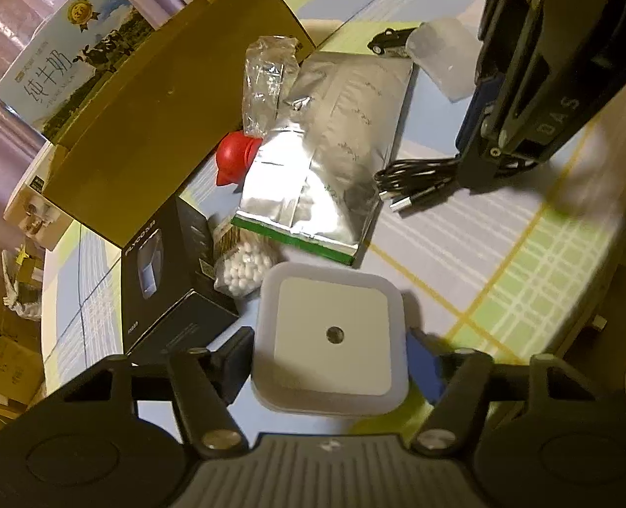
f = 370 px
Query: Give me the range from the camera to point column 608, row 223. Round it.
Result: 14 centimetres
Query: Which has the lower depth value, point column 505, row 20 or point column 454, row 164?
Result: point column 505, row 20
Query: closer one? point column 226, row 38 / point column 308, row 45
Result: point column 226, row 38
Query: How far is point column 264, row 301 from where the picture was taken? Round it.
Result: 14 centimetres
Query: Find the distance between point column 154, row 146 and the camera. Round it.
Result: 35 centimetres
